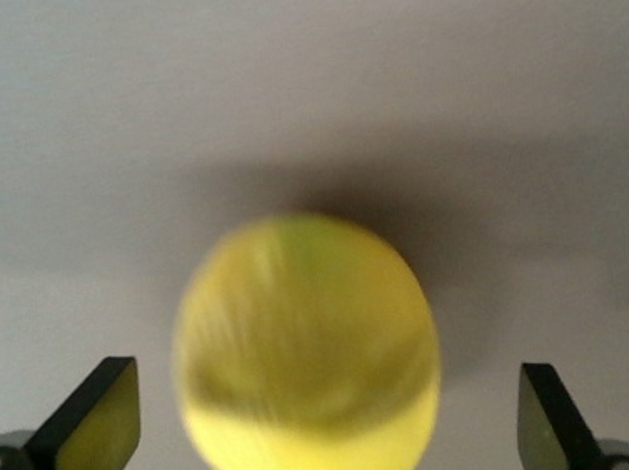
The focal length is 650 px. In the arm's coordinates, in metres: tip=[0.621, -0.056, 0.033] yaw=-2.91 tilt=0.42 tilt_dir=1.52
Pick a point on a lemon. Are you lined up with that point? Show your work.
Lemon: at (307, 387)
Where the gripper would land: (330, 394)
Error right in the picture ≈ 0.000 m
Error up in the picture ≈ 0.028 m
Picture right, in the arm's axes = (cos(yaw), sin(yaw)) = (cos(-2.91), sin(-2.91)) = (-0.973, -0.230)
Picture up, in the arm's axes = (-sin(yaw), cos(yaw)) = (0.230, -0.973)
Move = error right × picture right + error up × picture up = 0.000 × (-0.973, -0.230) + 0.028 × (0.230, -0.973) = (0.006, -0.027) m
New position = tip + move = (0.621, -0.056) + (0.006, -0.027) = (0.627, -0.083) m
Length of the move = √(0.006² + (-0.027)²) = 0.028 m
Lined up (within 0.02 m)? 0.028 ≥ 0.02, so no
